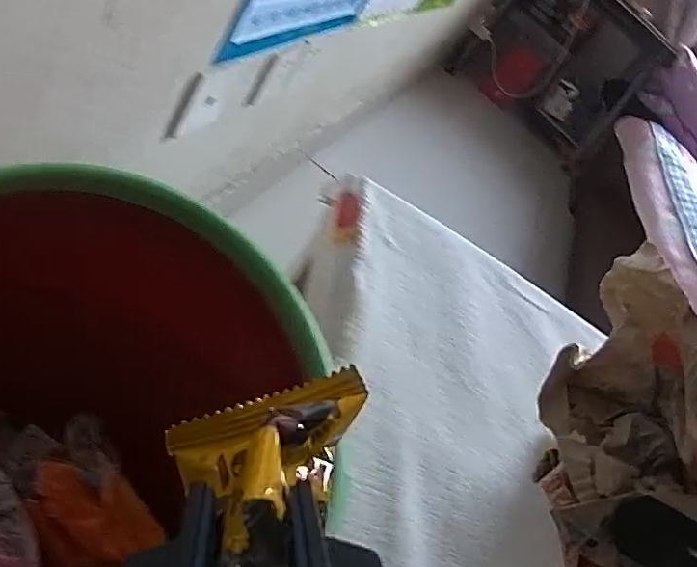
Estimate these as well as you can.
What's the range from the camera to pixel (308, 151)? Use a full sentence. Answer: The camera is separated from pixel (308, 151) by 50.4in.
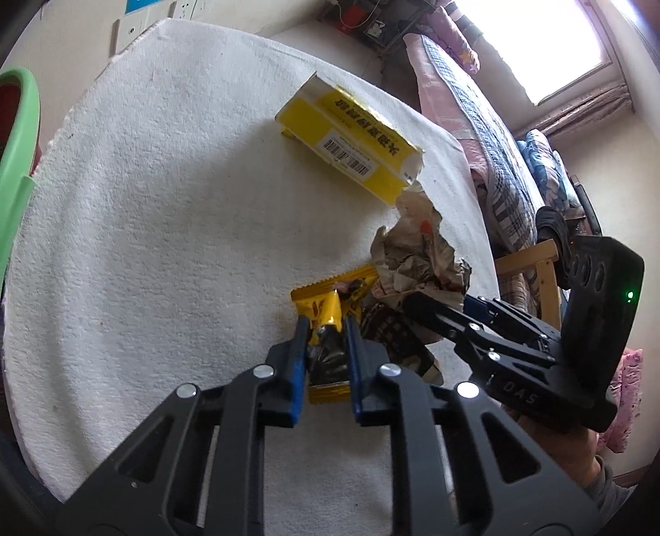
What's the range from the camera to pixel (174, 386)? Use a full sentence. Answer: The camera is separated from pixel (174, 386) by 3.9in.
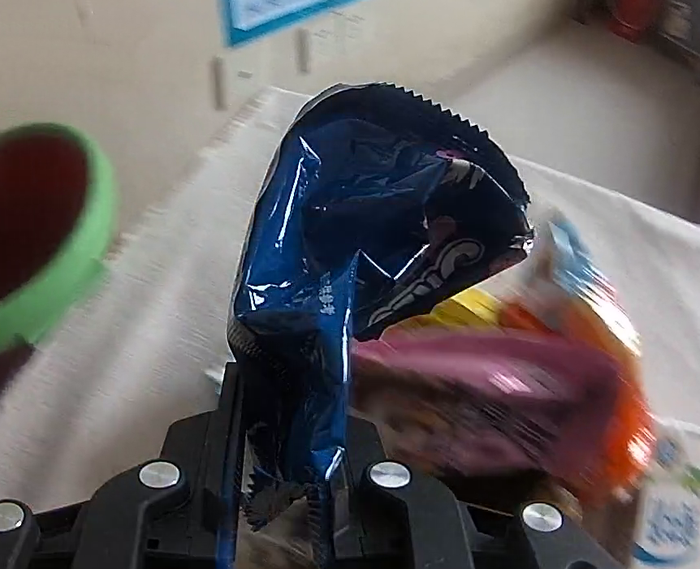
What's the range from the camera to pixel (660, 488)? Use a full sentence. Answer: The camera is separated from pixel (660, 488) by 8.6in.
